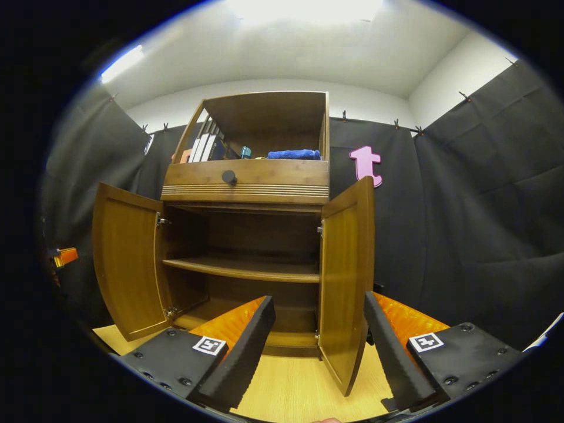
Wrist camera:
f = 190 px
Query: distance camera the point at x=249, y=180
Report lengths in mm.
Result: 488 mm.
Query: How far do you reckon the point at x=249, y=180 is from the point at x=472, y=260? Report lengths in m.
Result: 0.87 m.
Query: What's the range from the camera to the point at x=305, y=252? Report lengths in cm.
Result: 67 cm.
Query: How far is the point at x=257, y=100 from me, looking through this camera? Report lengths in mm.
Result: 631 mm.
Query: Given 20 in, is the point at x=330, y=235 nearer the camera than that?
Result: Yep.
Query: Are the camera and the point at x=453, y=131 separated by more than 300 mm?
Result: Yep.
